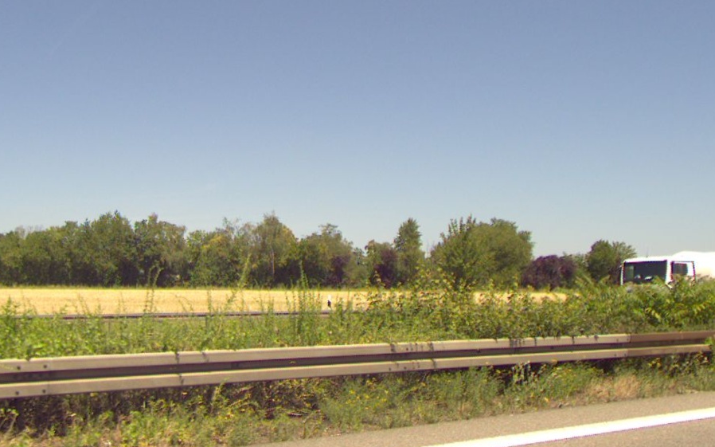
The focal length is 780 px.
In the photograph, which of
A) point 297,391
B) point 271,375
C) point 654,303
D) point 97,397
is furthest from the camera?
point 654,303

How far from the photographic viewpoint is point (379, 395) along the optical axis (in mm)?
8130

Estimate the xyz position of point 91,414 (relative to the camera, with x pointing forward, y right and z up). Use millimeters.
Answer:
(6172, -2196, -1522)

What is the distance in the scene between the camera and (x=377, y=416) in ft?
24.9

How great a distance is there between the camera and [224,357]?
7133 mm

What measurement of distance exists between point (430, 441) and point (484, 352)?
286 centimetres

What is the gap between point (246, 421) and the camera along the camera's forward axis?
6.76m

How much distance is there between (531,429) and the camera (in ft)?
24.6

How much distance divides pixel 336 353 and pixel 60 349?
9.55 feet

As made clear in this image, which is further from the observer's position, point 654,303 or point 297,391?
point 654,303

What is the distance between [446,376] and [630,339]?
3687mm

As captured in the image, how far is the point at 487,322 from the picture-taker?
31.7ft

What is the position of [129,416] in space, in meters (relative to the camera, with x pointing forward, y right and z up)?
(6.29, -1.90, -1.55)

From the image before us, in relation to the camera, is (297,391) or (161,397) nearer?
(161,397)

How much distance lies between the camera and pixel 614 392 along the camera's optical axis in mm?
10073

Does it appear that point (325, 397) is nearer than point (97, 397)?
No

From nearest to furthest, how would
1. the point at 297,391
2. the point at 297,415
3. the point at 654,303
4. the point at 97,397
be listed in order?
1. the point at 97,397
2. the point at 297,415
3. the point at 297,391
4. the point at 654,303

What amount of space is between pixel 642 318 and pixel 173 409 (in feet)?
25.3

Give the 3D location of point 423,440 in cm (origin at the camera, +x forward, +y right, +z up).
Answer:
(676, 53, -175)

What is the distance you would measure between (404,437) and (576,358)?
621cm

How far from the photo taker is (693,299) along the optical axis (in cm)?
1335

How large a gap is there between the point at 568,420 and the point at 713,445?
1.23 meters

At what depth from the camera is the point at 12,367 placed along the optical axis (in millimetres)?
5701
